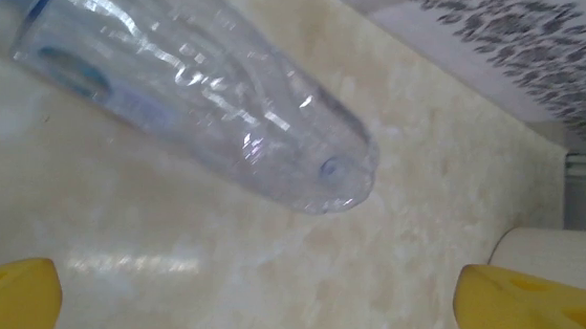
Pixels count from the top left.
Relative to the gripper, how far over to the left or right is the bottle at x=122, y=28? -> 4.3 centimeters left
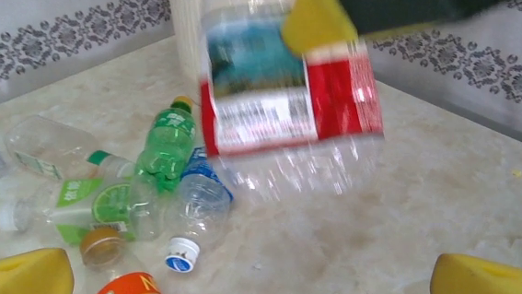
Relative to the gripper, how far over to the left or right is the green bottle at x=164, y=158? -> 10.2 centimeters left
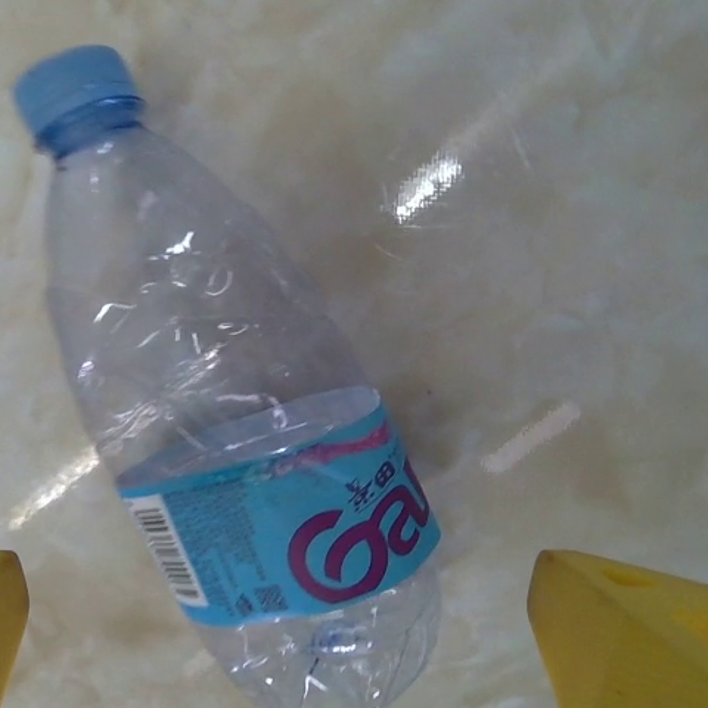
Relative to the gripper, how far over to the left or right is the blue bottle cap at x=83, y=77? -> 4.7 centimeters left
